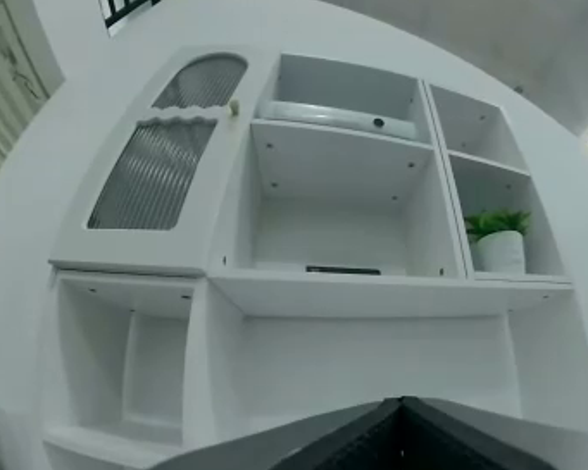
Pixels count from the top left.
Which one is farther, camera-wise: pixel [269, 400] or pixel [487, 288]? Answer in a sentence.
That would be pixel [269, 400].
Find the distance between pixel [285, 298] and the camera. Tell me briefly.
44.4 cm or so.
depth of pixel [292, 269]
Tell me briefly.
Estimated at 62.9 cm.
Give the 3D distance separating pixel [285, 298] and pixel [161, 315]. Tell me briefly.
Looks like 30.0 cm.
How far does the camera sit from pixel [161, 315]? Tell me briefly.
Close to 55.7 cm.
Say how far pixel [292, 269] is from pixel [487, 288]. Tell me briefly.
Roughly 42.9 cm.
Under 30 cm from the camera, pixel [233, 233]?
no
